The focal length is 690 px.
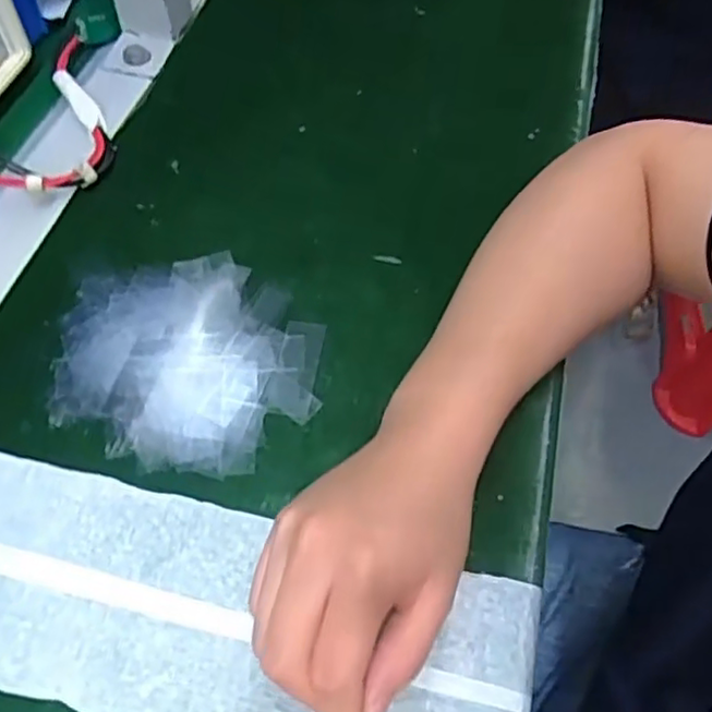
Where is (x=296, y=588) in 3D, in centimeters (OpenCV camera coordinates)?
(-2.1, 8.1, 25.0)

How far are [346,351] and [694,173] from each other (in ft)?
0.663

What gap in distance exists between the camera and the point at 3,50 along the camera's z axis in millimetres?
434

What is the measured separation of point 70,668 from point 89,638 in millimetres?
12

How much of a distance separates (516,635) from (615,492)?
1.139 m

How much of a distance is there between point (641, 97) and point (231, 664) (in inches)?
30.89

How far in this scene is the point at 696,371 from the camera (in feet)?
3.508

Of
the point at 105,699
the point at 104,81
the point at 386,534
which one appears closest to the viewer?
the point at 386,534

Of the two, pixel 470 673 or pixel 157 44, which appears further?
pixel 157 44

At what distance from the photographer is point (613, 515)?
4.385 feet

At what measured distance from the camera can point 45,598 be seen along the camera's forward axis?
0.303m

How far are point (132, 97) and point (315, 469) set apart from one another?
287 mm

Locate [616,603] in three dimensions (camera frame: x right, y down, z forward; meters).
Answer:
(0.178, 0.167, 0.475)

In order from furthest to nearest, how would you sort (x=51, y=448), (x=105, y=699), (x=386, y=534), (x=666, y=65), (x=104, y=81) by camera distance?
(x=666, y=65), (x=104, y=81), (x=51, y=448), (x=105, y=699), (x=386, y=534)

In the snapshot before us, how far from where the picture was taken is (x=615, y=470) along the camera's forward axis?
133.5cm

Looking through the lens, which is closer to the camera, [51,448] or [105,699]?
[105,699]

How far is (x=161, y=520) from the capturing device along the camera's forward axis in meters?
0.321

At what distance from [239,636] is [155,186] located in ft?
0.864

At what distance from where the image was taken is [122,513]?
322mm

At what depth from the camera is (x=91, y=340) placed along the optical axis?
0.365 meters

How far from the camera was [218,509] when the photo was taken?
0.324m

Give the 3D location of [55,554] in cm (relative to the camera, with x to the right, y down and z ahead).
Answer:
(-13.1, 8.6, 31.3)

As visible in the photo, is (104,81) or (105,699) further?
(104,81)
